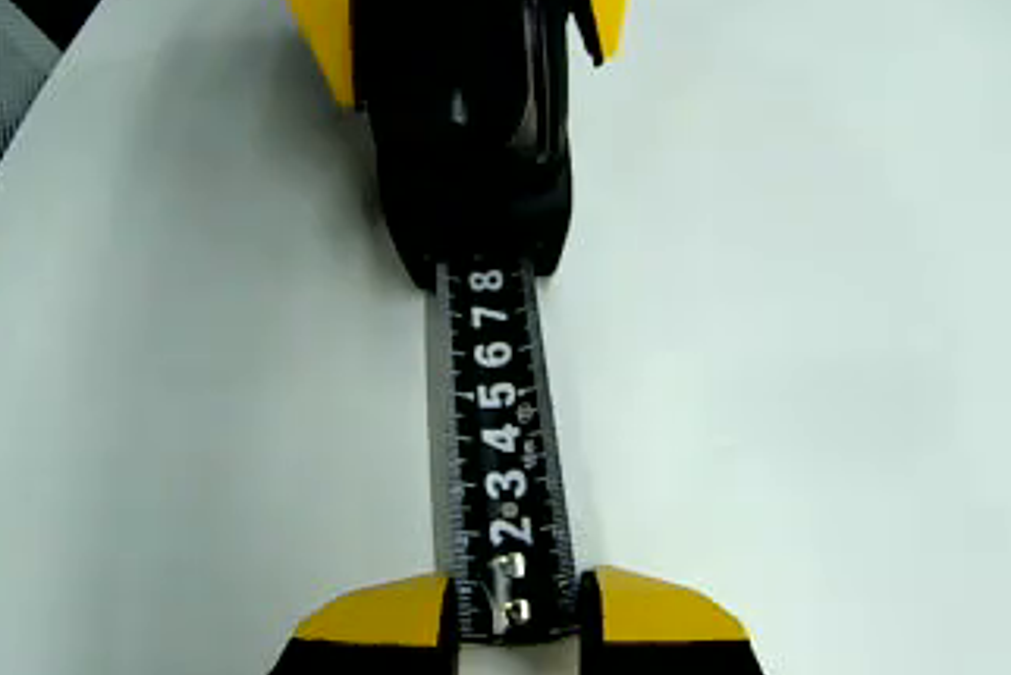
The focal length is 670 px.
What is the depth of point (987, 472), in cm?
12.8
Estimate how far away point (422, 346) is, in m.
0.16
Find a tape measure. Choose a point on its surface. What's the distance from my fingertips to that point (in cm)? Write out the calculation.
Where the fingertips would meet: pixel (539, 549), depth: about 12.5 cm
Tape measure: pixel (507, 547), depth: about 11.8 cm
Ahead = object depth - fingertip depth = 11.8 - 12.5 = -0.7 cm
Right of the fingertips: about -0.6 cm
Down from the fingertips: about -0.4 cm
Total distance = sqrt(ahead^2 + right^2 + down^2) = sqrt((-0.7)^2 + (-0.6)^2 + (-0.4)^2) = 1.0 cm
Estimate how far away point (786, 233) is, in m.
0.17
